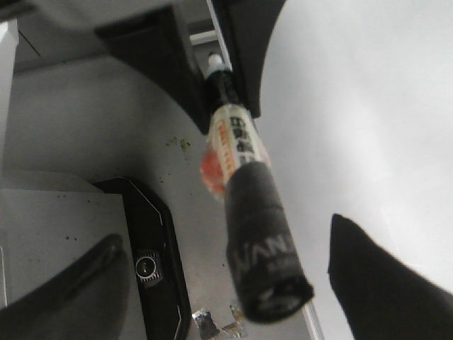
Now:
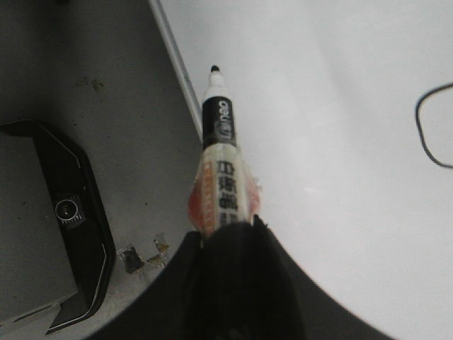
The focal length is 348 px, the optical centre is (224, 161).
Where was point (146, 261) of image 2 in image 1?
[221, 329]
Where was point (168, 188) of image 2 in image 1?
hidden
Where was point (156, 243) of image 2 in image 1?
[232, 309]
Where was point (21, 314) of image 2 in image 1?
out of view
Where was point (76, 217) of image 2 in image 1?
[153, 275]
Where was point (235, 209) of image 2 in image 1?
moved
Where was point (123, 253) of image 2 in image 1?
[198, 317]
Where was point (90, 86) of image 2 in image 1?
[178, 145]
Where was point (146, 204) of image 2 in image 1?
[223, 265]
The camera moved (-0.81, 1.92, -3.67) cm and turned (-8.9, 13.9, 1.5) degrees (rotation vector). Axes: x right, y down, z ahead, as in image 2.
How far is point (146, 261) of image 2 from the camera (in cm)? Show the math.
Match in image 1: (221, 329)
Lens distortion: small
With the camera's turn undone = (221, 329) rotated by (8.9, -13.9, -1.5) degrees = (141, 271)
Shift in y = 271 - 261 = 10 px
Pixels from centre = 271 - 161 = 110 px
Depth = (focal length * move down - pixels from centre * move ahead) / shift = (348 * 1.92 - 110 * (-3.67)) / 10 = (668.16 - (-403.7)) / 10 = 1071.86 / 10 = 107.2 cm
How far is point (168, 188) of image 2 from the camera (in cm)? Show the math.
Match in image 1: hidden, so can't triangulate
Depth: about 111.0 cm
